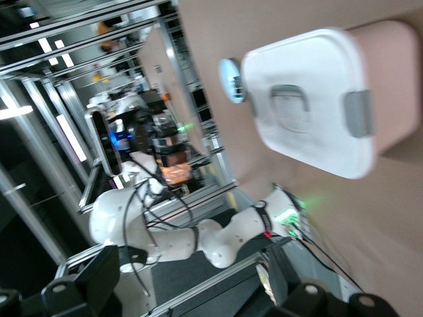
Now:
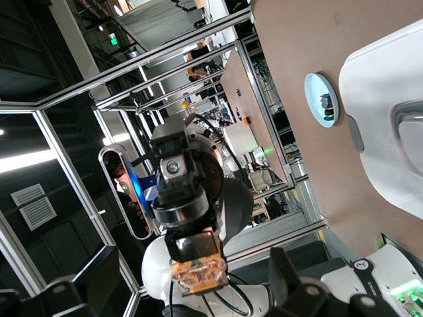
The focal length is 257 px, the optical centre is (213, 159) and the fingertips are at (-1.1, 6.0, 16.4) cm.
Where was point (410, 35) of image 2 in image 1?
[284, 46]
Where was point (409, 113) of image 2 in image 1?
[280, 91]
